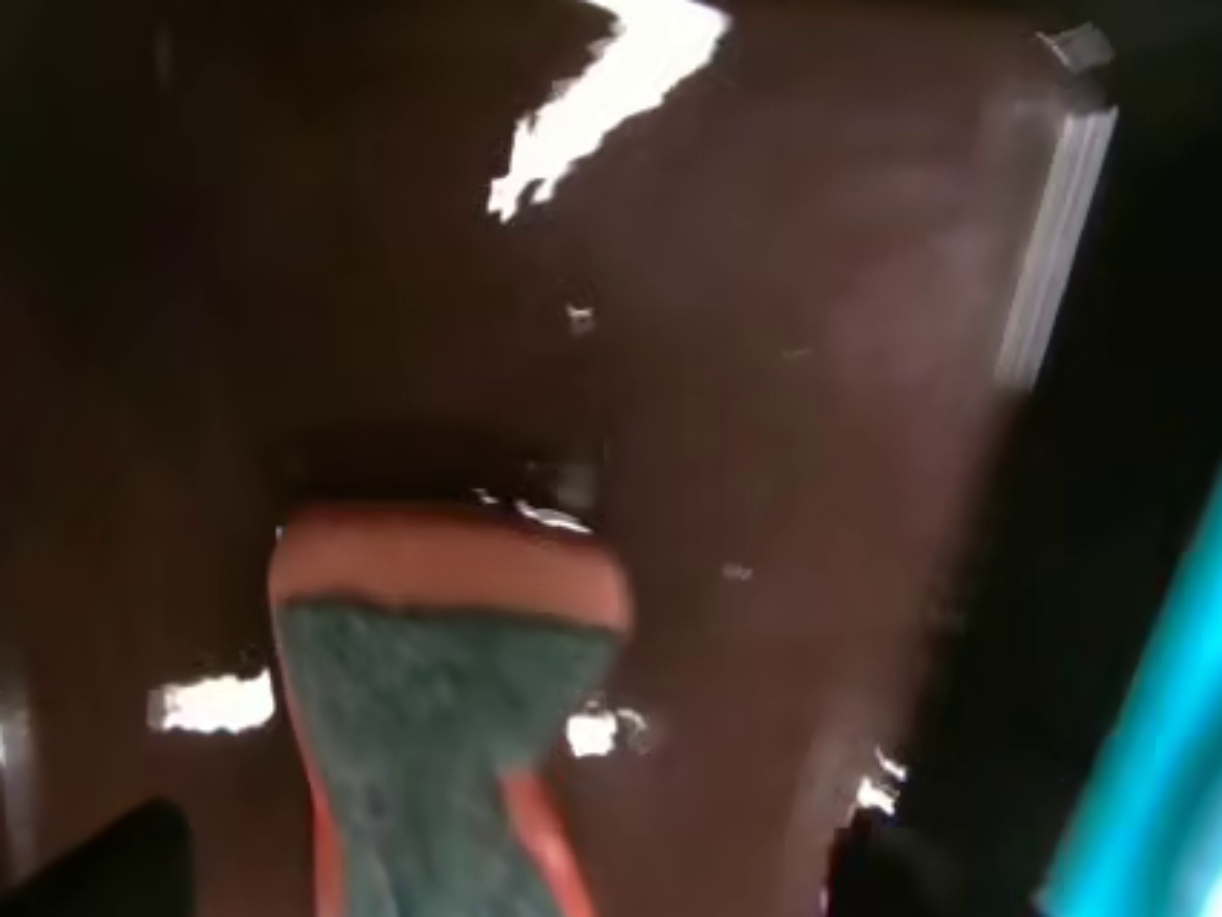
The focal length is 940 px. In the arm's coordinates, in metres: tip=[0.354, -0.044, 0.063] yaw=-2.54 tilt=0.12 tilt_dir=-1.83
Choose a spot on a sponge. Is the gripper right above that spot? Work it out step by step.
Sponge: pixel (441, 731)
Going straight down, the gripper lands at: (482, 642)
Offset right in the image ≈ -0.007 m
Offset up in the image ≈ -0.015 m
Image right, in the arm's axes = (cos(yaw), sin(yaw)) = (cos(-2.54), sin(-2.54)) = (-0.824, -0.566)
Image up, in the arm's axes = (-sin(yaw), cos(yaw)) = (0.566, -0.824)
Move = offset right × image right + offset up × image up = -0.007 × (-0.824, -0.566) + (-0.015) × (0.566, -0.824) = (-0.003, 0.016) m
Target = tip + move = (0.354, -0.044) + (-0.003, 0.016) = (0.351, -0.028) m
Distance to move = √((-0.003)² + 0.016²) = 0.016 m
Lined up (within 0.02 m)? 0.016 < 0.02, so yes
